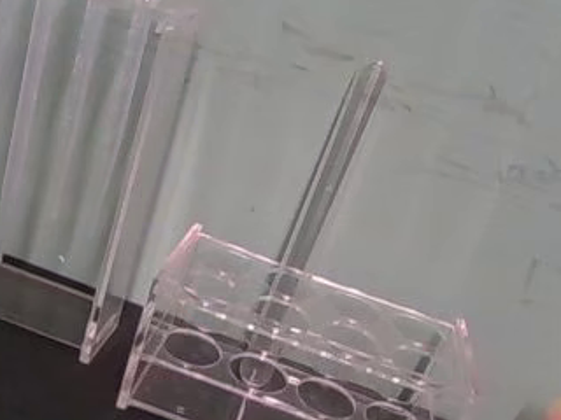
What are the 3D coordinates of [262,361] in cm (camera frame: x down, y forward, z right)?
(8.5, 38.2, -1.0)

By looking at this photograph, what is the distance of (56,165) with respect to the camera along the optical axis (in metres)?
0.399

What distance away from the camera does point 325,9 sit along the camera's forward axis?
0.350 metres

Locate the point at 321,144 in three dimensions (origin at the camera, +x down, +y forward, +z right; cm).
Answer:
(-3.5, 37.2, 2.2)

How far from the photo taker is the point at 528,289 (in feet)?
1.239

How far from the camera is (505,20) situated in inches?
13.31

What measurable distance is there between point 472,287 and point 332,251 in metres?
0.079

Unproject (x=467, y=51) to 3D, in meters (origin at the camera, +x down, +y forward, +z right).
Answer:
(-0.077, 0.345, 0.091)

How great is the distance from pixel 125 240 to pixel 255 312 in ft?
0.279

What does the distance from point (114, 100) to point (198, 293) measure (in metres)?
0.117

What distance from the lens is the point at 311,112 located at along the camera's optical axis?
367mm

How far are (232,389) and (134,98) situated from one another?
166 millimetres

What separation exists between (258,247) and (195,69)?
106mm

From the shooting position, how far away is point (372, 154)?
36.9 centimetres

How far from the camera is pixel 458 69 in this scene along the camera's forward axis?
0.349m

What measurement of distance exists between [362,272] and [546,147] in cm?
11.6

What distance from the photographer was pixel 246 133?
377 millimetres

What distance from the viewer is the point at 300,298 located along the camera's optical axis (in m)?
0.394
